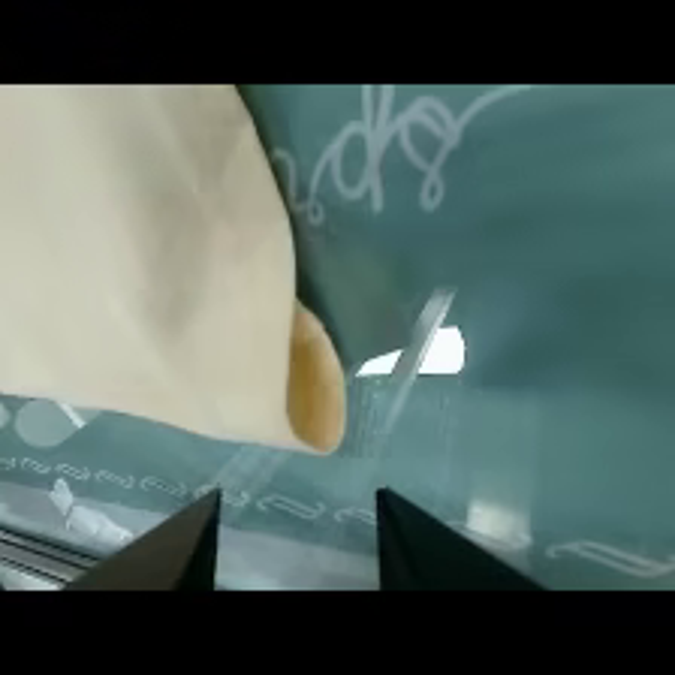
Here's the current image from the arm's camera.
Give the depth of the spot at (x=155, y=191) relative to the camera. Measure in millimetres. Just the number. 180
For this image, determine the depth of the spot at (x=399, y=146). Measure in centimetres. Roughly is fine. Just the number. 14
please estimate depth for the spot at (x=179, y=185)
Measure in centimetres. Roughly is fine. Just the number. 18
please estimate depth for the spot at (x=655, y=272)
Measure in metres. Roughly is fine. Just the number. 0.13
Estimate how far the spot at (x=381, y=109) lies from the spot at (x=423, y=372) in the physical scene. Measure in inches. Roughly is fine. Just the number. 3
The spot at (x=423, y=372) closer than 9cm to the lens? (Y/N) N
